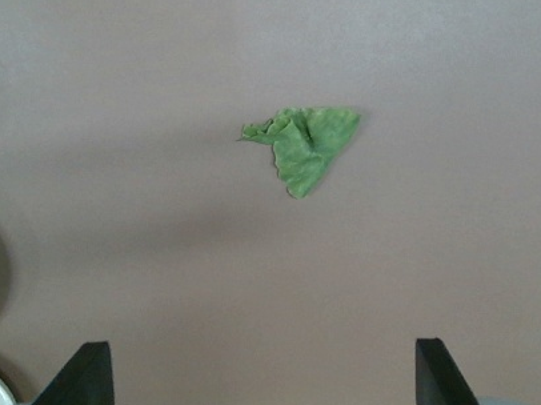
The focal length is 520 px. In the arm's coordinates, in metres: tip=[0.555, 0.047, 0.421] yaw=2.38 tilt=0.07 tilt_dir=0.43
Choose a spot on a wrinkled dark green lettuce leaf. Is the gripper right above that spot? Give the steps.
Wrinkled dark green lettuce leaf: at (305, 137)
Spot straight below the gripper: (294, 147)
Error right in the picture ≈ 0.012 m
Error up in the picture ≈ 0.010 m
Picture right, in the arm's axes = (cos(yaw), sin(yaw)) = (cos(2.38), sin(2.38)) = (-0.724, 0.690)
Picture up, in the arm's axes = (-sin(yaw), cos(yaw)) = (-0.690, -0.724)
Move = error right × picture right + error up × picture up = 0.012 × (-0.724, 0.690) + 0.010 × (-0.690, -0.724) = (-0.016, 0.001) m
New position = tip + move = (0.555, 0.047) + (-0.016, 0.001) = (0.539, 0.048) m
Distance to move = √((-0.016)² + 0.001²) = 0.016 m
Lined up (within 0.02 m)? 0.016 < 0.02, so yes
